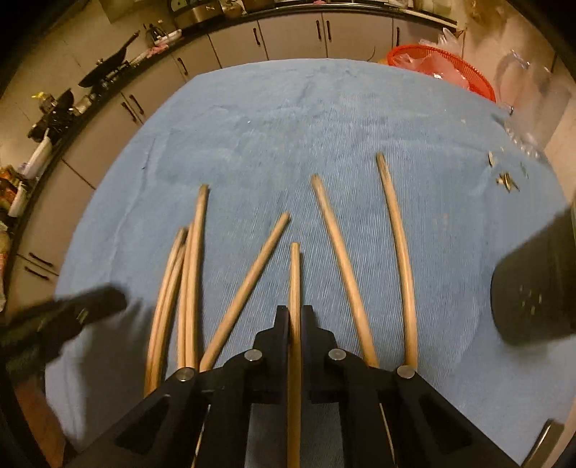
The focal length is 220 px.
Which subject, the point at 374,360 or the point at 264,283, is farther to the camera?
the point at 264,283

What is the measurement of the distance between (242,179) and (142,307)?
5.49 inches

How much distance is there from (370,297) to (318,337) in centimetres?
5.3

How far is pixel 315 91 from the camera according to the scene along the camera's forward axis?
0.22 meters

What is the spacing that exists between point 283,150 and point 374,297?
0.15m

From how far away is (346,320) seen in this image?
5.00 inches

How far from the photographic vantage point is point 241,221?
163 mm

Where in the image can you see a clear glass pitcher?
[529,94]

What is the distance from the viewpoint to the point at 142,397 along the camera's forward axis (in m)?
0.12

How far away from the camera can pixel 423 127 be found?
17.9 centimetres

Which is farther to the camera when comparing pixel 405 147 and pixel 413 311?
pixel 405 147

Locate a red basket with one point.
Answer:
[443,68]

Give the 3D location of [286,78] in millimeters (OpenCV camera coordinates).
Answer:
(-7, -258, 251)

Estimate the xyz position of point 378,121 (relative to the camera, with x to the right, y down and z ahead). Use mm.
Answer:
(91, -138, 187)

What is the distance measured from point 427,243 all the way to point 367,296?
0.195 feet

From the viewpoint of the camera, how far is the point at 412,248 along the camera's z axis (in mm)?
136

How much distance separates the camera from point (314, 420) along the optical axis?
0.348ft

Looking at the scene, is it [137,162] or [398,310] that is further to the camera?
[137,162]

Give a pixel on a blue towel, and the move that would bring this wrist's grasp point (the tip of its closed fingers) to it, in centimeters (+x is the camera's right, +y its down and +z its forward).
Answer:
[324,119], offset (3.3, -17.6, 6.8)

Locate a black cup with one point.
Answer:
(536, 287)

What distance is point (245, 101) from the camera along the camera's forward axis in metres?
0.24
